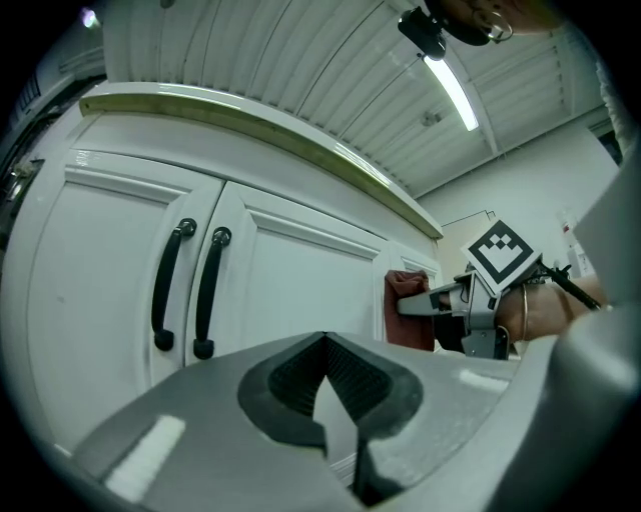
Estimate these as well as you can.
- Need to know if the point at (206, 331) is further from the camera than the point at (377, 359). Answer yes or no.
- yes
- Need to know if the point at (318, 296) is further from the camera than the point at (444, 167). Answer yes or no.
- no
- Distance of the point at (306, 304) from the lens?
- 17.3cm
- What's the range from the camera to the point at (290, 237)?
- 18.6cm
